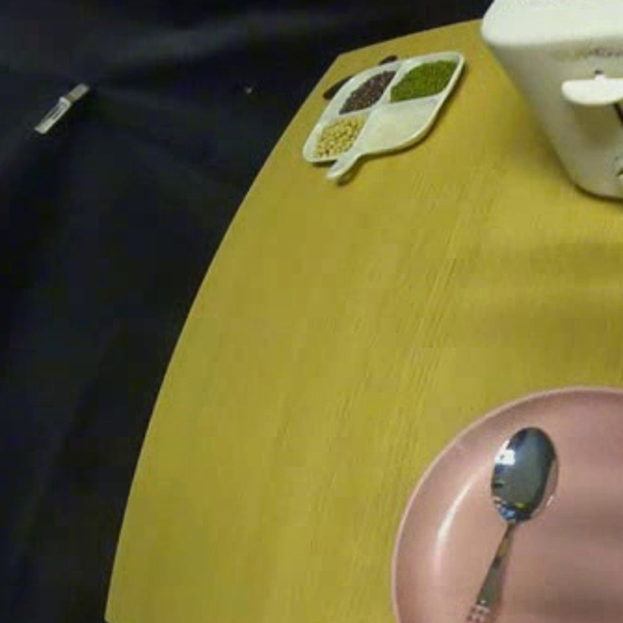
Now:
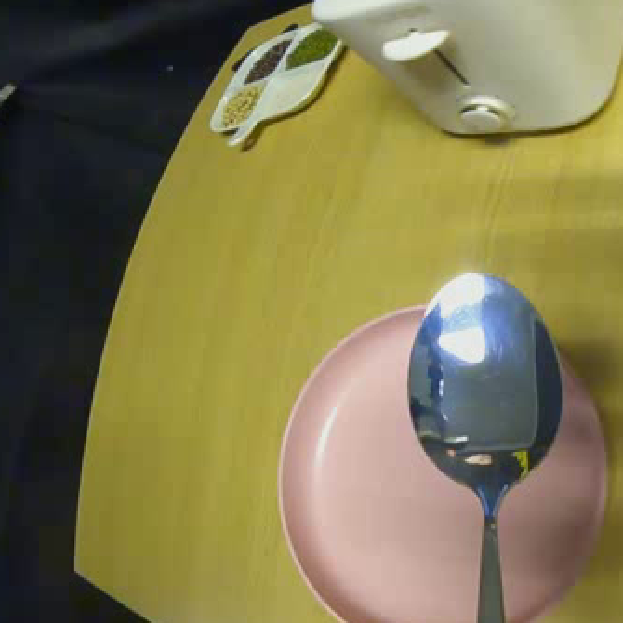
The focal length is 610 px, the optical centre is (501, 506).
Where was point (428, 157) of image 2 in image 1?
[560, 217]
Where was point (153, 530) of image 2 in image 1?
[203, 586]
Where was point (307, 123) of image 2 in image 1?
[416, 164]
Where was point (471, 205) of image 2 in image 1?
[613, 276]
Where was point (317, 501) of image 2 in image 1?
[421, 581]
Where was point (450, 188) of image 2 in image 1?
[589, 252]
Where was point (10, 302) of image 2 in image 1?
[57, 318]
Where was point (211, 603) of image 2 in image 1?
out of view
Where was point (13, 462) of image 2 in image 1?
[42, 489]
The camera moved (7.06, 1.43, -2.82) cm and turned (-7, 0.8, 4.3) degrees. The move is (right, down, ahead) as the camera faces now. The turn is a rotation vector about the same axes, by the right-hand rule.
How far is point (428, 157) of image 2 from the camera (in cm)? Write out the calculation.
Match in image 1: (560, 217)
Lens distortion: too large to triangulate
Depth ≈ 37.4 cm
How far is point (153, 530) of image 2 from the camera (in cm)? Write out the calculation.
Match in image 1: (203, 586)
Lens distortion: too large to triangulate
Depth ≈ 50.4 cm
